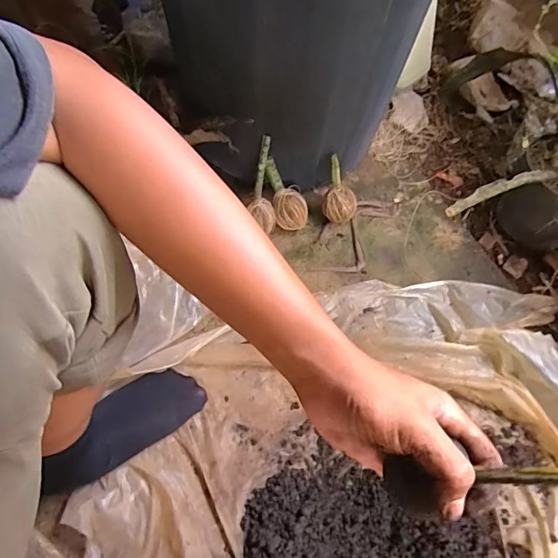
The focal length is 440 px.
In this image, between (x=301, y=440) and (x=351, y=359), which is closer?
(x=351, y=359)

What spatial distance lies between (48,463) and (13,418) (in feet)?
0.951

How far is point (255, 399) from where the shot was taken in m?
0.655

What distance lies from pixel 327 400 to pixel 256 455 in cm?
37.7

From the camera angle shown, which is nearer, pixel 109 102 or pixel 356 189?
pixel 109 102

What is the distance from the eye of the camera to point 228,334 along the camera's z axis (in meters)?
0.686

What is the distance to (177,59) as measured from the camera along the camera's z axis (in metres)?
0.924

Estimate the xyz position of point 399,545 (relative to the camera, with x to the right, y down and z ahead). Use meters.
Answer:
(0.153, 0.338, 0.560)

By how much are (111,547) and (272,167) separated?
0.601 meters

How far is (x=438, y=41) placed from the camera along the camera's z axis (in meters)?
1.162

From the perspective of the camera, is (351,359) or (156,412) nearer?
(351,359)

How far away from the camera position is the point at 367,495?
23.45 inches

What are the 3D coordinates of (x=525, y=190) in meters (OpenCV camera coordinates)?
(0.478, -0.172, 0.855)

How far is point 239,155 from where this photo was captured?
2.471 ft

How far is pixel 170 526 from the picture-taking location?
560mm

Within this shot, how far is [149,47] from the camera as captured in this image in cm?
95.7

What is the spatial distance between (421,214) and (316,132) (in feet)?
0.908

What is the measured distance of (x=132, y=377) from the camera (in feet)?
2.093

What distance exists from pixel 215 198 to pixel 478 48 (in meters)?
1.095

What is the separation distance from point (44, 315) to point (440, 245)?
732 mm

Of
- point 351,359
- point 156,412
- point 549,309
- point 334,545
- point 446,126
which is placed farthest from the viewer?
point 446,126

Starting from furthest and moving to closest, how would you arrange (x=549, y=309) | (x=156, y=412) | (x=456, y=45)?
(x=456, y=45) > (x=549, y=309) > (x=156, y=412)

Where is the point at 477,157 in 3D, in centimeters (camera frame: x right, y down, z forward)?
(44.2, -27.1, 98.0)
